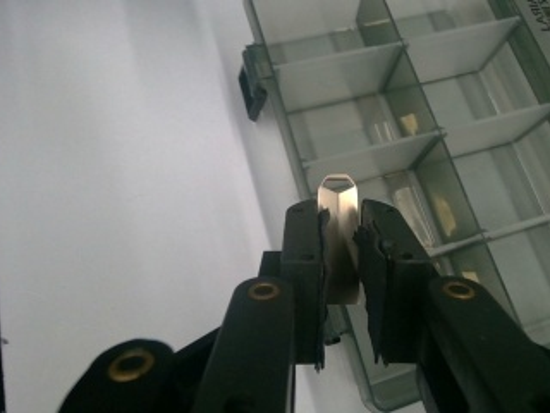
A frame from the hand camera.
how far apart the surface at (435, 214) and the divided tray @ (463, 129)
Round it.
0.05 meters
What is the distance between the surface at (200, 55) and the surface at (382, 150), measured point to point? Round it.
0.12 meters
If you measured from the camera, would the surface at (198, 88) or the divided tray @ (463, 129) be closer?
The divided tray @ (463, 129)
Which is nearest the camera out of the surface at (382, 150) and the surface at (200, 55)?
The surface at (382, 150)
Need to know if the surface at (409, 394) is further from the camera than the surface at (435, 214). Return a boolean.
False
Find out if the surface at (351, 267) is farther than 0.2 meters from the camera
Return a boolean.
False
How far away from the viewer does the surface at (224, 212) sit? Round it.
0.19 meters
